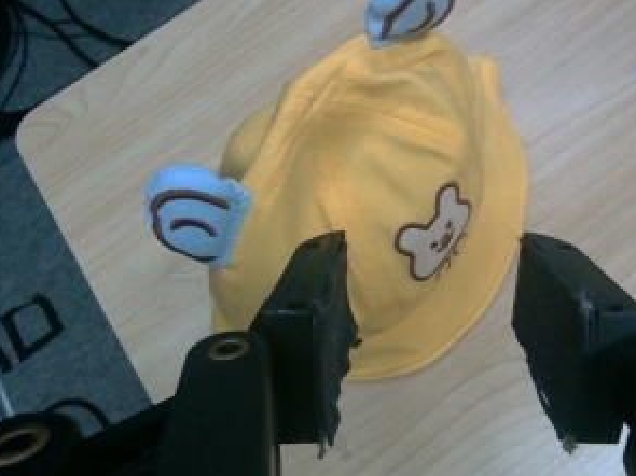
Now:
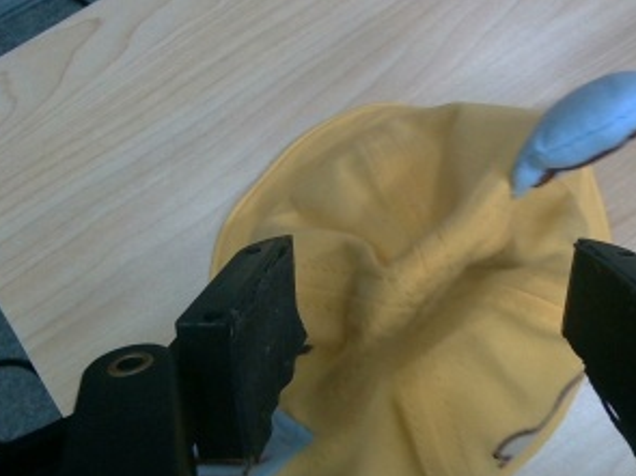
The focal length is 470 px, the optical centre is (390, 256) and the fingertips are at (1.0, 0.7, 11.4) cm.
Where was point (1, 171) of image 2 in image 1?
[74, 152]
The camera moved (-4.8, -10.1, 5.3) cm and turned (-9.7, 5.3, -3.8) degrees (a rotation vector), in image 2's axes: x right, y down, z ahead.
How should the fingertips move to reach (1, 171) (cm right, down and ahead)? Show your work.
Match in image 1: (74, 152)
Lens distortion: small
Without the rotation = (74, 152) rotated by (9.7, -5.3, 3.8) degrees = (-4, 27)
Parallax in y = 27 - 171 = -144 px
Pixels from centre = 27 - 256 = -229 px
Depth = (focal length · move down - pixels from centre · move ahead) / parallax = (470 · (-10.1) - (-229) · 5.3) / (-144) = (-4747 - (-1213.7)) / (-144) = -3533.3 / (-144) = 24.5 cm
Right of the camera ≈ -20.5 cm
Down from the camera ≈ -4.5 cm
From the fingertips = (right, down, depth) - fingertips = (-20.5, -4.5, 24.5) - (1.0, 0.7, 11.4) = (-21.5, -5.2, 13.1) cm
Between the fingers? no
